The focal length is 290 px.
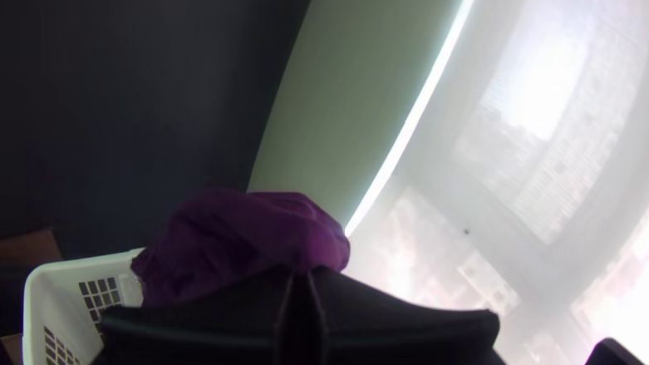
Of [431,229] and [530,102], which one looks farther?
[431,229]

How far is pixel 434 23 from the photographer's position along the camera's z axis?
1.881ft

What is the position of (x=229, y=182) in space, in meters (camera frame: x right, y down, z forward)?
(-0.408, -0.001, 1.193)

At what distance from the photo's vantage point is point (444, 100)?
1.938ft

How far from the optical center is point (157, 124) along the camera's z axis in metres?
0.834

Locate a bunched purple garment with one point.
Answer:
[248,233]

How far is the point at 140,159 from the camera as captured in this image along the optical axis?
33.92 inches

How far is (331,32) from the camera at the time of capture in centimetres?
82.1

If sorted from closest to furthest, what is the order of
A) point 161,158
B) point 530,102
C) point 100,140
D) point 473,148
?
point 530,102, point 473,148, point 100,140, point 161,158

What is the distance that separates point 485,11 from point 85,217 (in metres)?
1.415

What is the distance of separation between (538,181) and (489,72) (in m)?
0.242

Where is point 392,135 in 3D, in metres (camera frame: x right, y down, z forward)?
(0.172, -0.119, 0.702)

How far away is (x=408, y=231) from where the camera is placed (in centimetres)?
68.6

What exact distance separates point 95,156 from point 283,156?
0.685 meters

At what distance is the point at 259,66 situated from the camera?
3.086 ft

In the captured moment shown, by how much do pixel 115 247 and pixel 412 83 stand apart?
1285mm

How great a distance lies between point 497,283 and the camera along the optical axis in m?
0.515

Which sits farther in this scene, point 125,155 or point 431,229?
point 125,155
